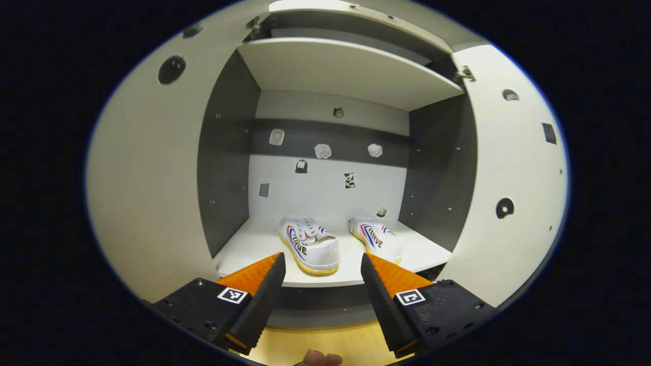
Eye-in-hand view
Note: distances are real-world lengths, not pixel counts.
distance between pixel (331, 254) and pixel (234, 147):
30.9 cm
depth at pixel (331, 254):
23.6 cm
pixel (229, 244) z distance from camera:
28.1 cm
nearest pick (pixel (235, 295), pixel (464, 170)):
pixel (235, 295)
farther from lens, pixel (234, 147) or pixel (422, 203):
pixel (422, 203)
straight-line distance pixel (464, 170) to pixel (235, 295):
43.6 cm
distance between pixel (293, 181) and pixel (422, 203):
40.2 cm
